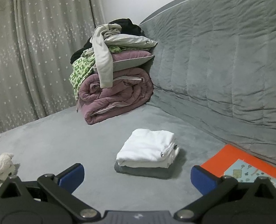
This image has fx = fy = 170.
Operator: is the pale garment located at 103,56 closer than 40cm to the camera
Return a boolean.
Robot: false
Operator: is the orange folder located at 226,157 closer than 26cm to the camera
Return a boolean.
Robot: false
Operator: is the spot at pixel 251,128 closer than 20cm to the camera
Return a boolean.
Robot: false
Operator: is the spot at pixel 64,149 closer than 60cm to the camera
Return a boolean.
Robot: false
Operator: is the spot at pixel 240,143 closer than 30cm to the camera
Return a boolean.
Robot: false
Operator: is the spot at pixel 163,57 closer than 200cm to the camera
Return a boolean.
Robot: true
